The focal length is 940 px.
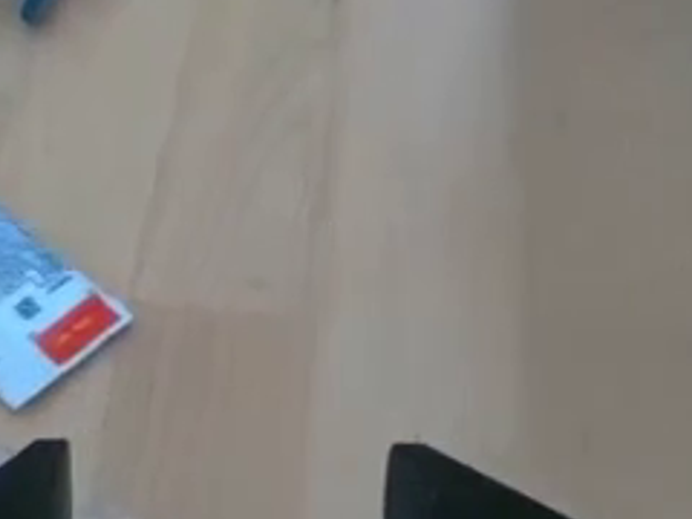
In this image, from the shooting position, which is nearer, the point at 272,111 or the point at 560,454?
the point at 560,454

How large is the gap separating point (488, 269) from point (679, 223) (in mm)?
49

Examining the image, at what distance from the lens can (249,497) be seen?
199mm

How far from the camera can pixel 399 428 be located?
0.694 feet

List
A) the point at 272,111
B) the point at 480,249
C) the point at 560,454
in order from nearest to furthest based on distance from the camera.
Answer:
1. the point at 560,454
2. the point at 480,249
3. the point at 272,111

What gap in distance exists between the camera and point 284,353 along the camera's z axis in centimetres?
22.0

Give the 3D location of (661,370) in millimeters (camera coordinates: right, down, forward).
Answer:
(69, 25, 226)

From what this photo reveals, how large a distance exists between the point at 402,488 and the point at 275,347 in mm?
120

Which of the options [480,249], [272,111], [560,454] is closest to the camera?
[560,454]

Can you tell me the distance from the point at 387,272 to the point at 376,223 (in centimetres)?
1.5

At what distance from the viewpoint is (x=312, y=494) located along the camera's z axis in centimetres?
20.0

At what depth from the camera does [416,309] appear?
0.23 m

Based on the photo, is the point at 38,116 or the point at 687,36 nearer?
the point at 38,116

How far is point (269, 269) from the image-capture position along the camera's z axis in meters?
0.23

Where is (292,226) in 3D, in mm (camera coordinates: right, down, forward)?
(-14, -8, 242)

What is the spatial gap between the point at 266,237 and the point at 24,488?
0.16 metres

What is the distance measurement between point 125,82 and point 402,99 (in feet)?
0.26

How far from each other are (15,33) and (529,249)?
163 millimetres

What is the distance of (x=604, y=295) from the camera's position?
23.6 centimetres

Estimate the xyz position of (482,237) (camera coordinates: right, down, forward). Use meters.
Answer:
(0.032, -0.005, 0.244)

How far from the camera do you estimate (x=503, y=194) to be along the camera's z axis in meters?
0.25

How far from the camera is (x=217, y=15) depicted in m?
0.29

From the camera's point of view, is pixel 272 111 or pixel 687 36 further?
pixel 687 36
